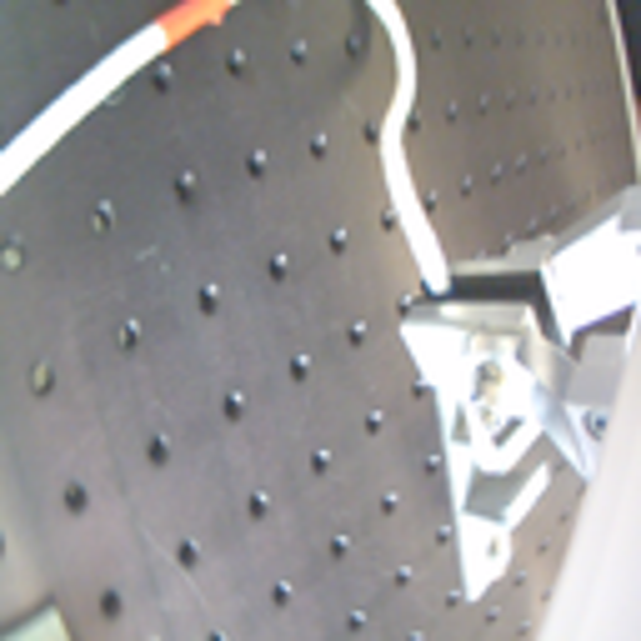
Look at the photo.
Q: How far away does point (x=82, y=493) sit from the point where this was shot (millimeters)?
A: 127 millimeters.
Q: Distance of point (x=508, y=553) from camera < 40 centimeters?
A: Yep.
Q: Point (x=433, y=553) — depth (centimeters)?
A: 20 centimeters.
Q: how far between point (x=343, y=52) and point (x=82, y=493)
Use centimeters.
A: 13 centimeters.
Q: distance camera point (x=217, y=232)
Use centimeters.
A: 15 centimeters.
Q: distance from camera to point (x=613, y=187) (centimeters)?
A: 32 centimeters.
